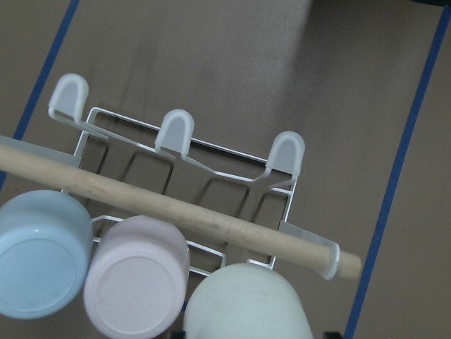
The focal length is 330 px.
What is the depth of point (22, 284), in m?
0.188
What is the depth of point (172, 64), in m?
0.361
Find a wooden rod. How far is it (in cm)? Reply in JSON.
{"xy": [246, 234], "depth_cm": 17.3}
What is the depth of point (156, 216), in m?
0.175
